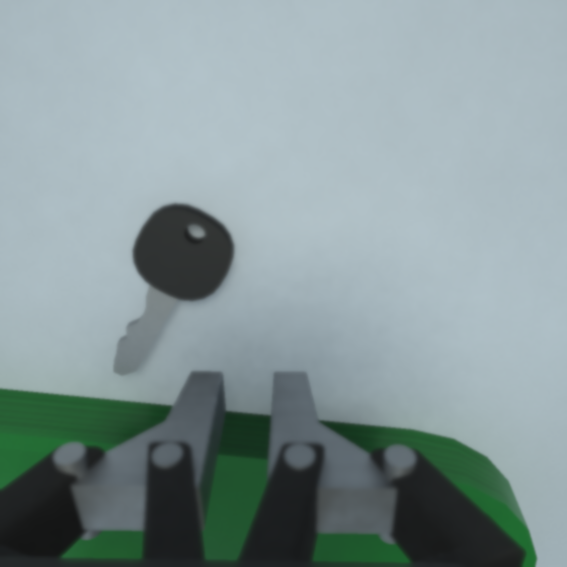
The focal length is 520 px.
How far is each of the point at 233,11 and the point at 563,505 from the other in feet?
0.455

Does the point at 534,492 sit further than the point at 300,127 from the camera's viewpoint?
Yes

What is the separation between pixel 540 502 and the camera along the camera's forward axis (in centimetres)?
13.5

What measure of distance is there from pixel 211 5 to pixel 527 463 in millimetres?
123

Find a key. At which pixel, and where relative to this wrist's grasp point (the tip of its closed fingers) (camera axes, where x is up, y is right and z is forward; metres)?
[172, 272], offset (0.024, -0.016, 0.001)

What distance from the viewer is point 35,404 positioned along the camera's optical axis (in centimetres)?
12.3

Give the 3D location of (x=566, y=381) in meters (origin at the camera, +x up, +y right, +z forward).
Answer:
(-0.022, 0.063, 0.117)

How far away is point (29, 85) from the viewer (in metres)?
0.094

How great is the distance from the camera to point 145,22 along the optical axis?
0.088m

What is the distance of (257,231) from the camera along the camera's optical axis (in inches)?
4.11

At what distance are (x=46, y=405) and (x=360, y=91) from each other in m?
0.098

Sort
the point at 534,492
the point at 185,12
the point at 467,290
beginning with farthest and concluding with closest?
the point at 534,492 > the point at 467,290 > the point at 185,12

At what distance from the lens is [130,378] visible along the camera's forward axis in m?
0.123

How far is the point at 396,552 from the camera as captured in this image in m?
0.142

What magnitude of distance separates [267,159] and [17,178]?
4.9cm

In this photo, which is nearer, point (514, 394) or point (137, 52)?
point (137, 52)

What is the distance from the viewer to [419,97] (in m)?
0.091

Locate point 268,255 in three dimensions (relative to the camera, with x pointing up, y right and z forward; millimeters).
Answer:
(6, -3, 107)
